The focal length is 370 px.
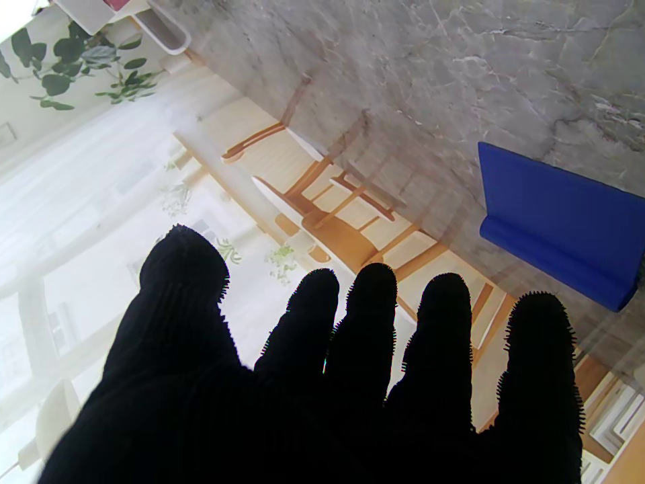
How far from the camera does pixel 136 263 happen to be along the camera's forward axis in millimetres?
659

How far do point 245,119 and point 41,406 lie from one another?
1.957 feet

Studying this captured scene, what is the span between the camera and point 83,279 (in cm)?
66.4

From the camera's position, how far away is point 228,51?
0.616 m

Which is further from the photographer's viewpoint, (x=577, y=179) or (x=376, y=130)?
(x=376, y=130)

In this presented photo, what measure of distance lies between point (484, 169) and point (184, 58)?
900 millimetres

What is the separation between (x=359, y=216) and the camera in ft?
2.000

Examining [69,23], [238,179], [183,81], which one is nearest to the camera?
[238,179]

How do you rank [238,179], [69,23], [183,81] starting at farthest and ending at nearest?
[69,23] > [183,81] > [238,179]

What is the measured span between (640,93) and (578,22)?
38mm

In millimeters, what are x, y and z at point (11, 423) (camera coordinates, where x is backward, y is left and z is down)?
(-537, 445, 260)

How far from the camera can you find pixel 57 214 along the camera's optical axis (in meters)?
0.765

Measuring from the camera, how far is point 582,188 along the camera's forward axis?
0.204 meters

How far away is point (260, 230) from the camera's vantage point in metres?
0.636

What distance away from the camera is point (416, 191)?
1.449 feet

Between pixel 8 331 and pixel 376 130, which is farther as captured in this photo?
pixel 8 331

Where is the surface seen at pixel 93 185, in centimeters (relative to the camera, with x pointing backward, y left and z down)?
(-78.7, 47.6, -11.8)

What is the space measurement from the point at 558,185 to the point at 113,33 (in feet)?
3.669

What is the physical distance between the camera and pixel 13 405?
0.554 meters

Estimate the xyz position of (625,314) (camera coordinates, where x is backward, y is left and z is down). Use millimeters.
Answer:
(-280, -244, 58)

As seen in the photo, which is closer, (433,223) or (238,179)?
(433,223)

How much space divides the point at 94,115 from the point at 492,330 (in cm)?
95.3

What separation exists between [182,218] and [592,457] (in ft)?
2.283
